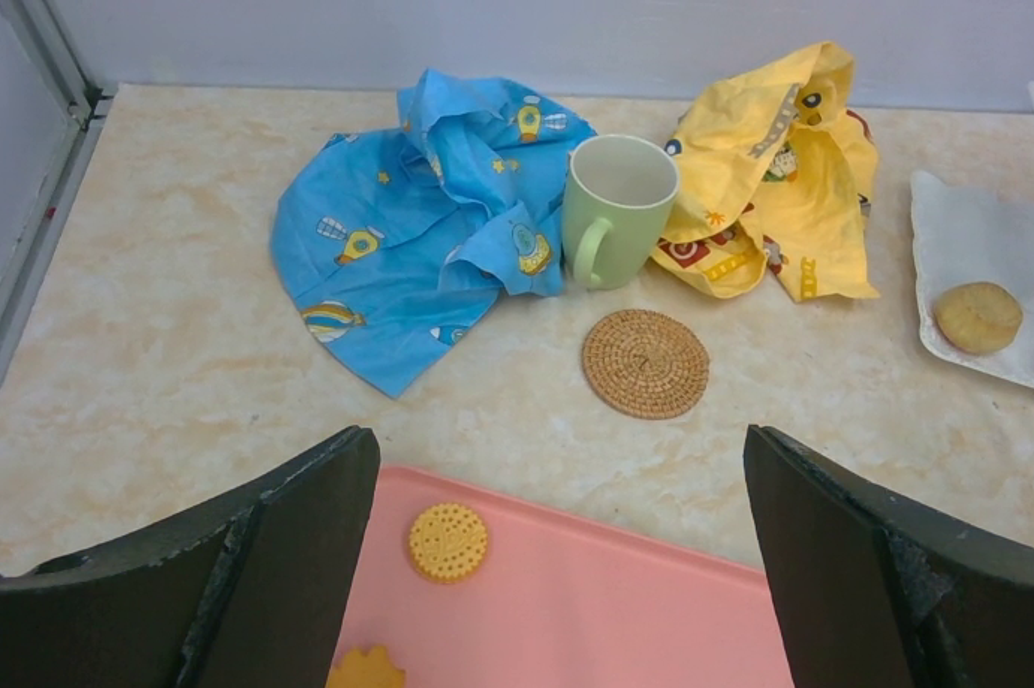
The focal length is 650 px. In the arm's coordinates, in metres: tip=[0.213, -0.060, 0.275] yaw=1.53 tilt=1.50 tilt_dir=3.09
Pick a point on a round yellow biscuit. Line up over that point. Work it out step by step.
Round yellow biscuit: pixel (448, 539)
Where the gripper would land: (499, 670)
Gap right in the image ≈ -0.036 m
Gap up in the image ≈ 0.071 m
Image right, in the arm's axes = (cos(yaw), sin(yaw)) = (cos(1.53), sin(1.53)) = (0.041, 0.999)
Image up, in the arm's axes = (-sin(yaw), cos(yaw)) = (-0.999, 0.041)
Move = gap right × image right + gap up × image up = -0.036 × (0.041, 0.999) + 0.071 × (-0.999, 0.041) = (-0.072, -0.033) m
New position = tip + move = (0.213, -0.060) + (-0.072, -0.033) = (0.141, -0.093) m
Distance to move = √((-0.072)² + (-0.033)²) = 0.079 m
Already lined up (within 0.02 m)? 0.079 ≥ 0.02, so no
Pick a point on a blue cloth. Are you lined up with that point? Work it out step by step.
Blue cloth: pixel (418, 223)
Where the gripper would land: (499, 670)
Gap right in the image ≈ -0.086 m
Gap up in the image ≈ 0.328 m
Image right, in the arm's axes = (cos(yaw), sin(yaw)) = (cos(1.53), sin(1.53)) = (0.041, 0.999)
Image up, in the arm's axes = (-sin(yaw), cos(yaw)) = (-0.999, 0.041)
Move = gap right × image right + gap up × image up = -0.086 × (0.041, 0.999) + 0.328 × (-0.999, 0.041) = (-0.331, -0.072) m
New position = tip + move = (0.213, -0.060) + (-0.331, -0.072) = (-0.118, -0.132) m
Distance to move = √((-0.331)² + (-0.072)²) = 0.339 m
Lined up (within 0.02 m)? 0.339 ≥ 0.02, so no
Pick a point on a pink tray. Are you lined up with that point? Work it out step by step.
Pink tray: pixel (602, 624)
Where the gripper would land: (499, 670)
Gap right in the image ≈ 0.059 m
Gap up in the image ≈ 0.027 m
Image right, in the arm's axes = (cos(yaw), sin(yaw)) = (cos(1.53), sin(1.53)) = (0.041, 0.999)
Image up, in the arm's axes = (-sin(yaw), cos(yaw)) = (-0.999, 0.041)
Move = gap right × image right + gap up × image up = 0.059 × (0.041, 0.999) + 0.027 × (-0.999, 0.041) = (-0.025, 0.060) m
New position = tip + move = (0.213, -0.060) + (-0.025, 0.060) = (0.188, 0.000) m
Distance to move = √((-0.025)² + 0.060²) = 0.065 m
Lined up (within 0.02 m)? 0.065 ≥ 0.02, so no
